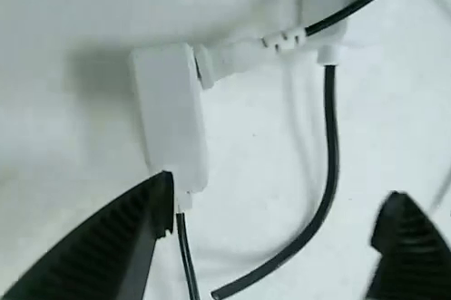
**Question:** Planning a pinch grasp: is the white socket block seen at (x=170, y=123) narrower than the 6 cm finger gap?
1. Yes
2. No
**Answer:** 1. Yes

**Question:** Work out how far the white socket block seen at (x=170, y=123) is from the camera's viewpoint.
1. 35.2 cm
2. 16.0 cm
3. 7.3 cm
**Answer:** 2. 16.0 cm

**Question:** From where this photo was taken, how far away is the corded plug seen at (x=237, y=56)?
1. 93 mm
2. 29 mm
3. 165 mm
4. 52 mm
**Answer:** 3. 165 mm

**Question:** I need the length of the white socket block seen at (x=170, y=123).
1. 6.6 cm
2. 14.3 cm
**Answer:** 1. 6.6 cm

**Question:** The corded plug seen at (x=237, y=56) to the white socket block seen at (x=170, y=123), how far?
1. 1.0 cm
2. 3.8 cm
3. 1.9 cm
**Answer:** 2. 3.8 cm

